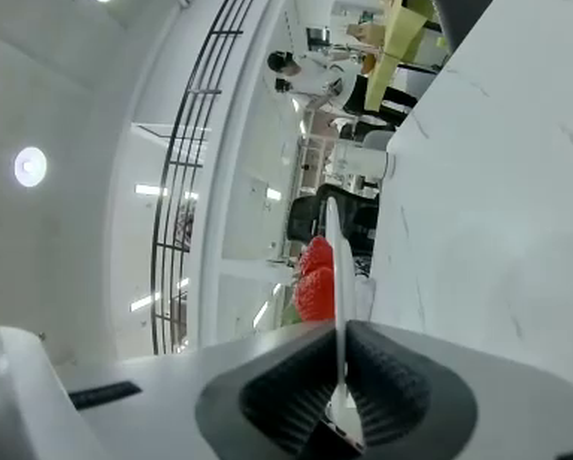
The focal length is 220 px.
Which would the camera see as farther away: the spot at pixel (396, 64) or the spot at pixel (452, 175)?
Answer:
the spot at pixel (396, 64)
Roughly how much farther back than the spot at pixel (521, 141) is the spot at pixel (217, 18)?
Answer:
10.9 feet
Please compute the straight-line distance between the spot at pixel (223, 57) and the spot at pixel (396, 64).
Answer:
12.0 feet
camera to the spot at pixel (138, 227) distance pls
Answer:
17.3 feet
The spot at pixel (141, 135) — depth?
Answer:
15.4 feet
